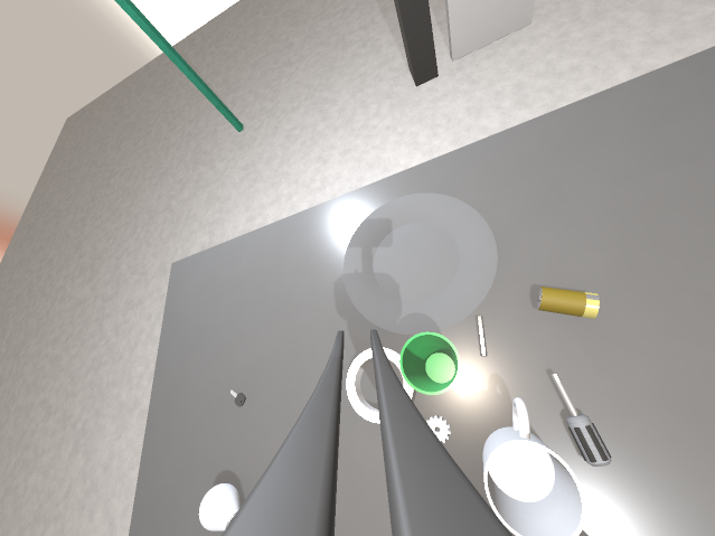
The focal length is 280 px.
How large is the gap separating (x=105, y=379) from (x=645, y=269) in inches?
101.07

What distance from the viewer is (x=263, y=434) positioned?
1.592 ft

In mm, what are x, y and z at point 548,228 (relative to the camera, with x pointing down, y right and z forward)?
(-61, 295, 432)

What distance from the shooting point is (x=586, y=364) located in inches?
14.05

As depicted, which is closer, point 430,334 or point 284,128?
point 430,334

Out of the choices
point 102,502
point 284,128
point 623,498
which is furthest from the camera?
point 284,128

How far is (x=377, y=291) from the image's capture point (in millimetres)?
495

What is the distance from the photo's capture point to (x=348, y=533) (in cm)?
38.7

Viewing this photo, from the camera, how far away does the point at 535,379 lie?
0.371m

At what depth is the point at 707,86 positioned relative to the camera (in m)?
0.421

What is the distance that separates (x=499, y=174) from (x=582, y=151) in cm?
12.3

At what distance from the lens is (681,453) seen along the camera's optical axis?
300 mm

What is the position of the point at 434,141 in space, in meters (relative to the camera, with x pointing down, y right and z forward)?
(-0.686, 0.422, 1.525)

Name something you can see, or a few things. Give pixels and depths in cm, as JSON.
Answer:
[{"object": "plate", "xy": [420, 263], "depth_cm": 48.7}, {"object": "cup", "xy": [430, 363], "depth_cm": 42.3}, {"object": "battery", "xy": [568, 302], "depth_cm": 36.1}, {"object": "screwdriver", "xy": [584, 432], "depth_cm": 31.7}, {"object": "gear", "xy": [442, 426], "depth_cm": 38.0}, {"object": "mug", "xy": [530, 482], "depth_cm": 33.3}]

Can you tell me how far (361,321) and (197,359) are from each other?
37.8 centimetres

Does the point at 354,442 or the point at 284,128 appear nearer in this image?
the point at 354,442

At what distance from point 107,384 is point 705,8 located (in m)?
3.677

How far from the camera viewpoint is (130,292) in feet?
6.779
